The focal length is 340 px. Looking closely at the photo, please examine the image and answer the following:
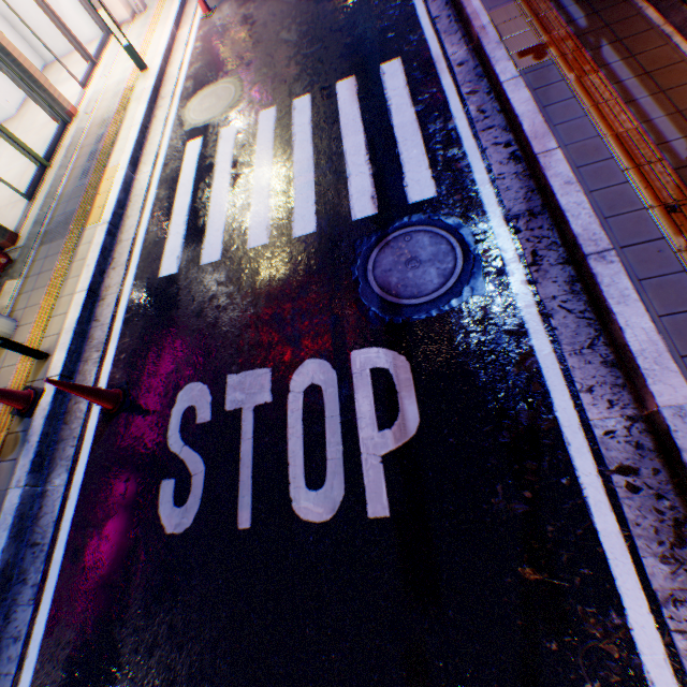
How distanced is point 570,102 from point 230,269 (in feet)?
14.7

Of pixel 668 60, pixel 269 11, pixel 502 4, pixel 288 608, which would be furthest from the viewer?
pixel 269 11

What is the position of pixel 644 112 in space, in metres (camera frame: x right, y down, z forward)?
(3.04, -2.33, 3.46)

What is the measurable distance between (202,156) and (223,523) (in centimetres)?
601

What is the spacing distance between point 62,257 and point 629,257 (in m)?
7.76

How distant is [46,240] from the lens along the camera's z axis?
621 cm

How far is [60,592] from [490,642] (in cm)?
408

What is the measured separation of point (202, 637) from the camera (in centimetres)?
293

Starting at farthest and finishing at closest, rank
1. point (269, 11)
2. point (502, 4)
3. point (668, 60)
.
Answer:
point (269, 11) → point (502, 4) → point (668, 60)

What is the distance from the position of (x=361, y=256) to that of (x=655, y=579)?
3.66m

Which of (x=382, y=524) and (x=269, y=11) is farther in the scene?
(x=269, y=11)

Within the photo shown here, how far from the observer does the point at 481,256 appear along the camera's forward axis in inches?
142

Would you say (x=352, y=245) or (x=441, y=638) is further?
(x=352, y=245)

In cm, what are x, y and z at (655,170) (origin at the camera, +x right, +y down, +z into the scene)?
(288, -160, 317)

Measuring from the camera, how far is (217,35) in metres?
8.23

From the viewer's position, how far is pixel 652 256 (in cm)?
287

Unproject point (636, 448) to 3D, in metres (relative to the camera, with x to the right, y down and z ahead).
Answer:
(2.16, 0.77, 2.53)

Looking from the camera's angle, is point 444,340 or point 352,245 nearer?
point 444,340

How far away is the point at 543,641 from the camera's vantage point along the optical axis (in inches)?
89.7

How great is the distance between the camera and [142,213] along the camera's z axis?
600cm

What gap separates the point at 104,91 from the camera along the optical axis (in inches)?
332

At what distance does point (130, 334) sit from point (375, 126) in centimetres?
460

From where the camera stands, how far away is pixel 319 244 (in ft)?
14.4
